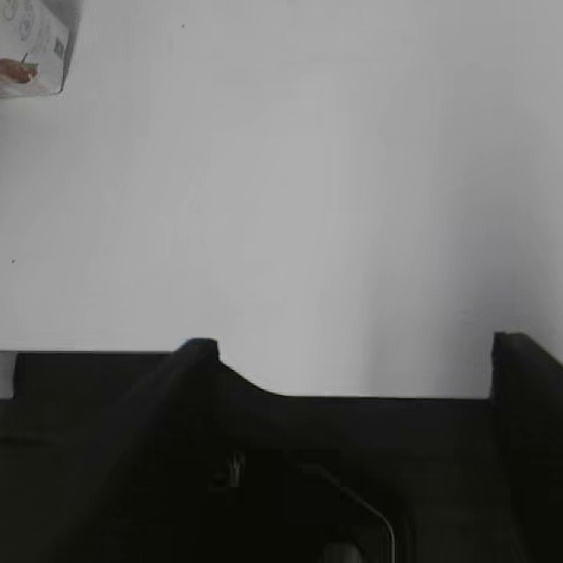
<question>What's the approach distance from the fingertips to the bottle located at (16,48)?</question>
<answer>0.259 m</answer>
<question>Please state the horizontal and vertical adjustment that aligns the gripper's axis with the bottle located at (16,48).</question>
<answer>left 0.189 m and up 0.044 m</answer>
